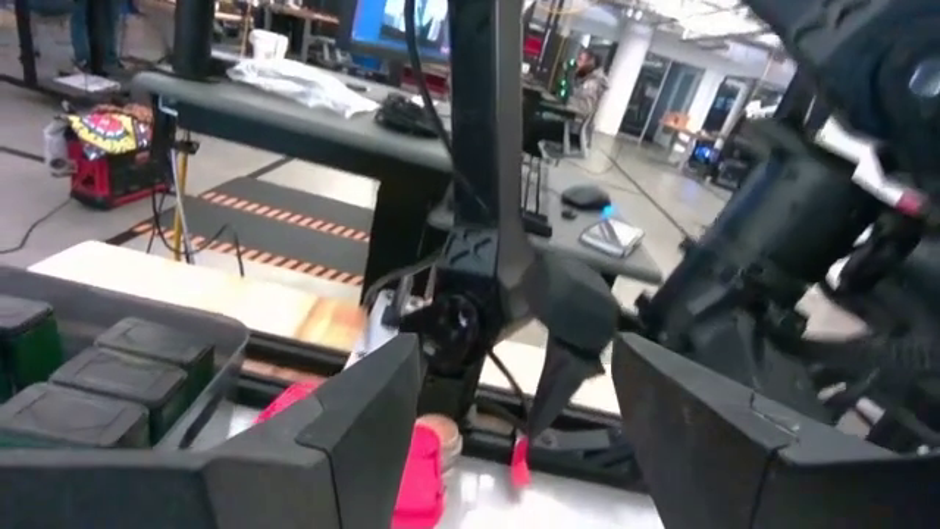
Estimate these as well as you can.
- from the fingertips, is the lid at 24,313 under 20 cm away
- no
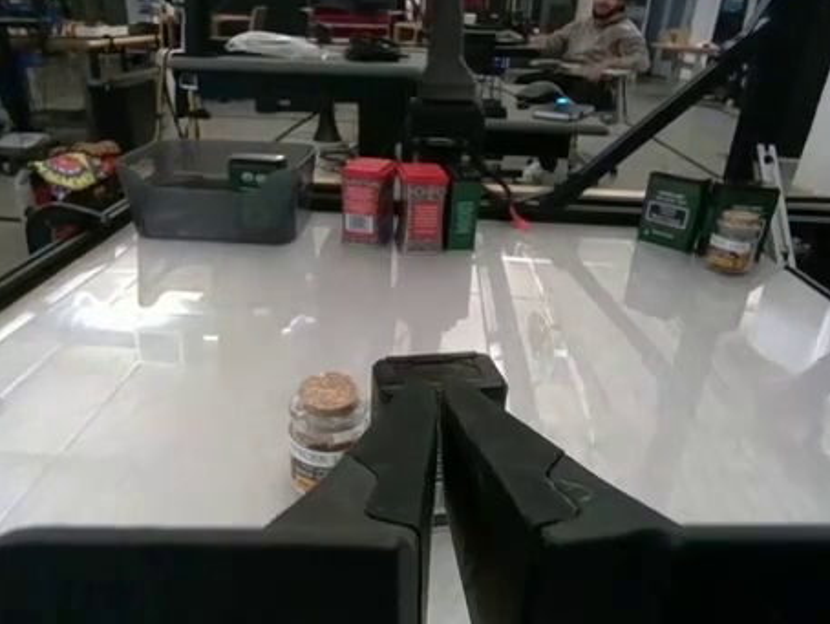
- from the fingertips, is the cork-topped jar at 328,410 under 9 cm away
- no
